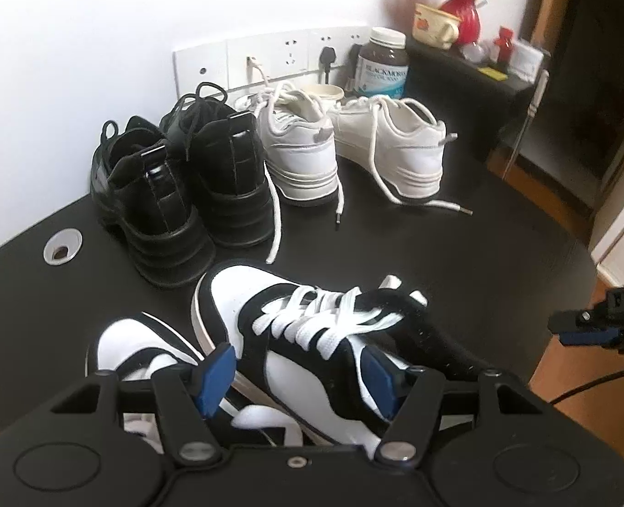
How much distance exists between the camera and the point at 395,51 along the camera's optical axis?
0.57 meters

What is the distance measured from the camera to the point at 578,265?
1.420ft

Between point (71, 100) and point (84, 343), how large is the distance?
0.32m

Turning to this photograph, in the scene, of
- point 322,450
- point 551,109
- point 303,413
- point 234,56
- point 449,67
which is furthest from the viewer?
point 551,109

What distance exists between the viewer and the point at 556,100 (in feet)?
6.88

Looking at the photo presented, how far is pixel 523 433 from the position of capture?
0.187ft

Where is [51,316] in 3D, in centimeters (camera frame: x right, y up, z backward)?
(-28.7, -6.6, -29.3)

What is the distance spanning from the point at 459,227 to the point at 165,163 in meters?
0.38

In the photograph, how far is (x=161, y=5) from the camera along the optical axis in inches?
13.76

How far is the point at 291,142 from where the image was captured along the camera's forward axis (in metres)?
0.38

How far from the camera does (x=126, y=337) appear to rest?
20.9 cm

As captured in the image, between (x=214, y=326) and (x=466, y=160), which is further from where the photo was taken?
(x=466, y=160)

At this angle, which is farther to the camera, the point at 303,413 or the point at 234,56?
the point at 234,56

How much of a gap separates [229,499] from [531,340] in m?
0.41

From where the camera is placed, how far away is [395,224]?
0.44 metres

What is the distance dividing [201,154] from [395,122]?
277 millimetres

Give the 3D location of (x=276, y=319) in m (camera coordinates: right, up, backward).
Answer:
(-0.021, -0.040, -0.202)

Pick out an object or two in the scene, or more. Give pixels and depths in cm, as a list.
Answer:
- supplement bottle [382, 64]: 57.4 cm
- black table [457, 256]: 41.5 cm
- wall sockets [269, 59]: 53.1 cm
- black-and-white sneaker [297, 384]: 17.9 cm
